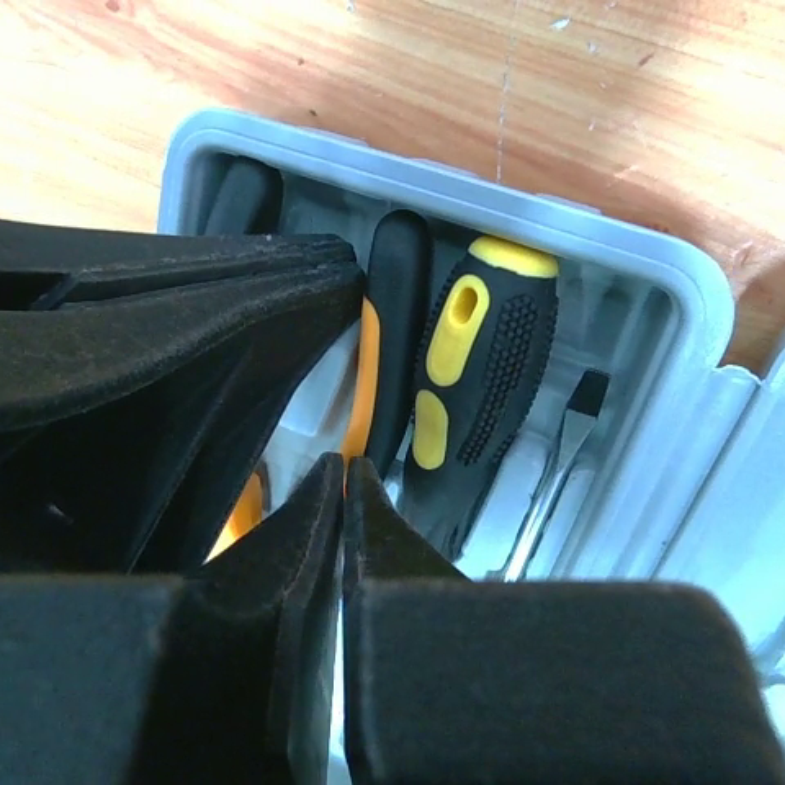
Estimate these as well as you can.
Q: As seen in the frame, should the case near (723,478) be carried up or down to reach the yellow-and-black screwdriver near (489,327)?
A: Up.
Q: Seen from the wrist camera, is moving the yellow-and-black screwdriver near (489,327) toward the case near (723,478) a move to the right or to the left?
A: Right.
